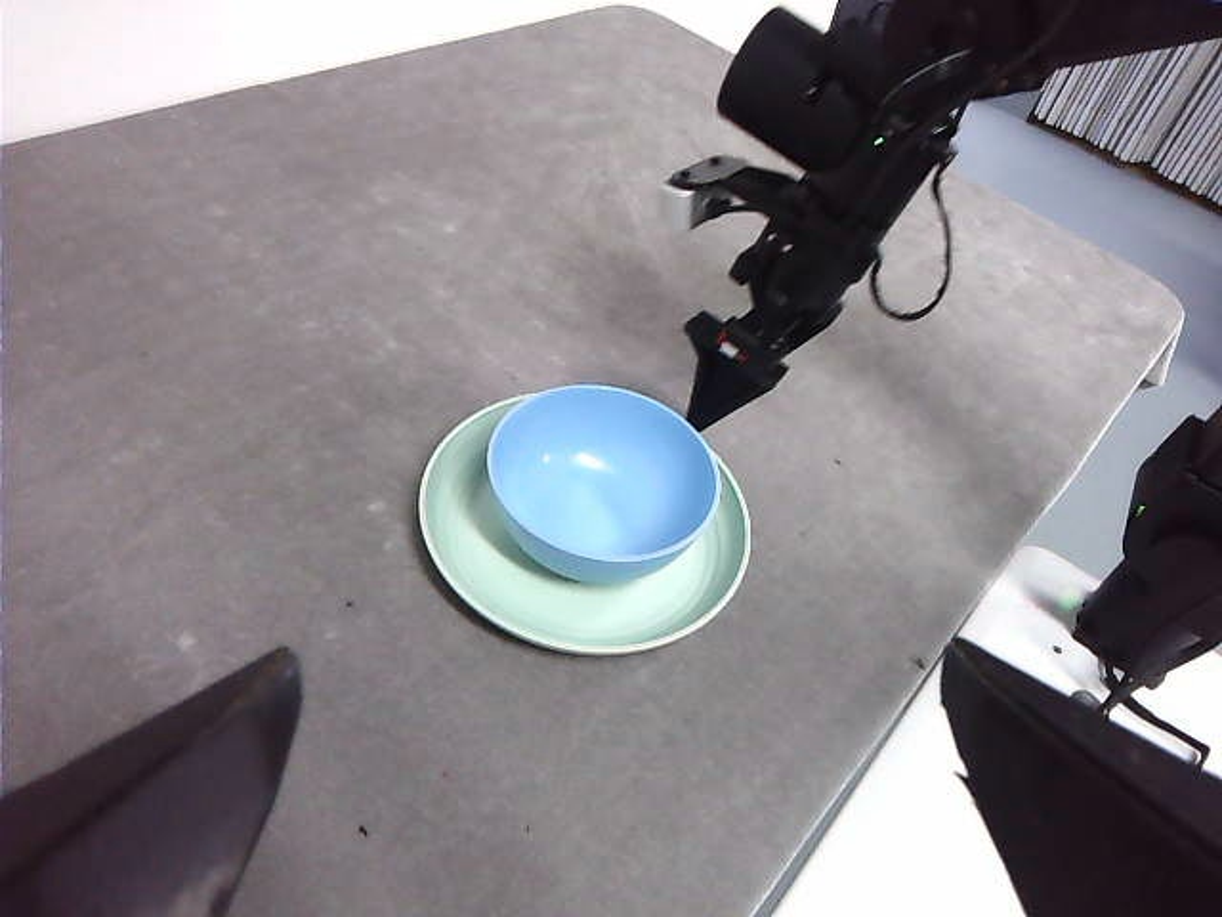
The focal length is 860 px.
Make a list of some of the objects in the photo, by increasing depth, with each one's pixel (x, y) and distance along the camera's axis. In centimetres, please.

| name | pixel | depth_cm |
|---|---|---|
| light green plate | [464, 535] | 50.6 |
| blue bowl | [598, 484] | 55.3 |

